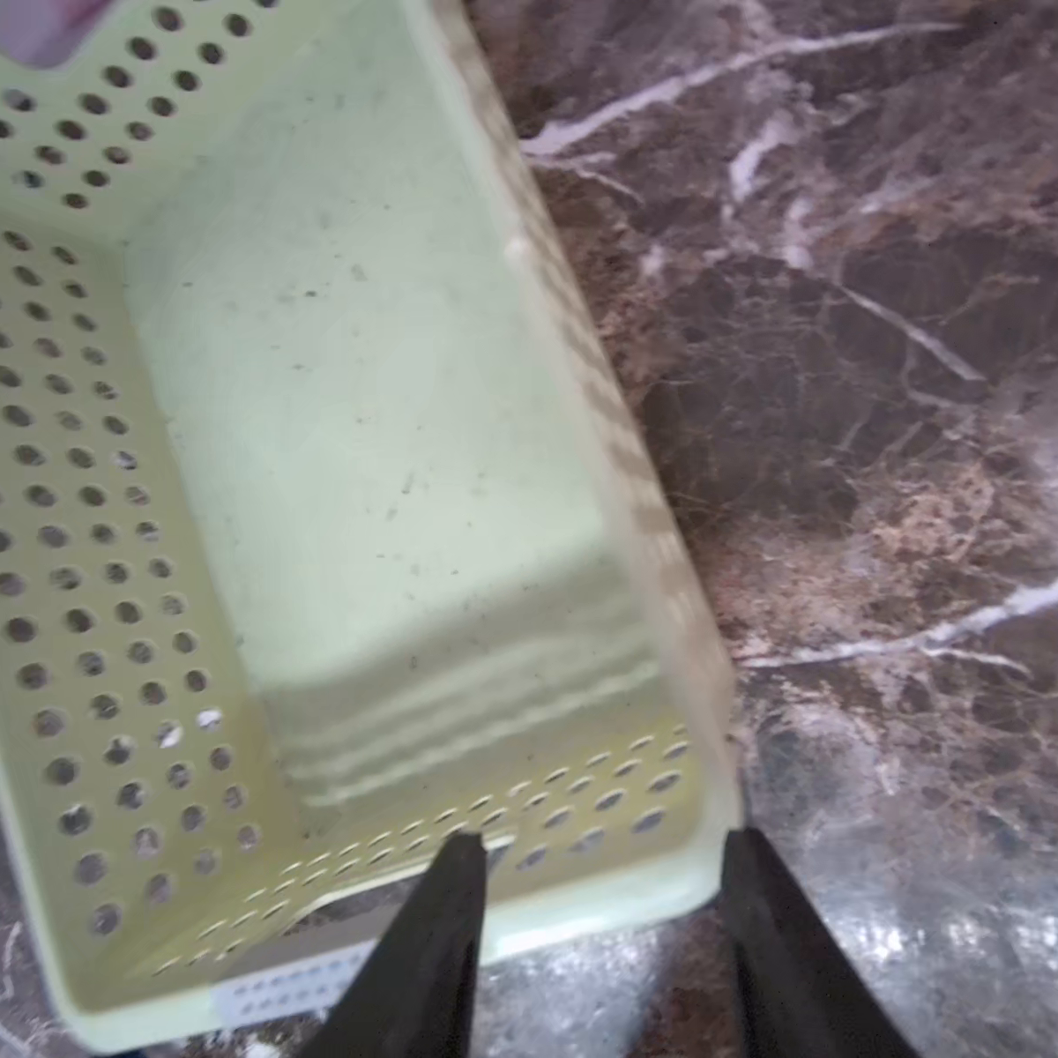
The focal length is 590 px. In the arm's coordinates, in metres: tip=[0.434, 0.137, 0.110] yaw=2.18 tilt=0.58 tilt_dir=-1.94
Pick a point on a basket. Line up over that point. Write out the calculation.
Basket: pixel (329, 614)
Going straight down, the gripper lands at: (656, 781)
Offset right in the image ≈ -0.148 m
Offset up in the image ≈ 0.020 m
Image right, in the arm's axes = (cos(yaw), sin(yaw)) = (cos(2.18), sin(2.18)) = (-0.572, 0.820)
Image up, in the arm's axes = (-sin(yaw), cos(yaw)) = (-0.820, -0.572)
Move = offset right * image right + offset up * image up = -0.148 * (-0.572, 0.820) + 0.020 * (-0.820, -0.572) = (0.068, -0.133) m
Target = tip + move = (0.434, 0.137) + (0.068, -0.133) = (0.502, 0.004) m
Length of the move = sqrt(0.068^2 + (-0.133)^2) = 0.149 m
Lined up to begin with (within 0.02 m)? 0.149 >= 0.02, so no
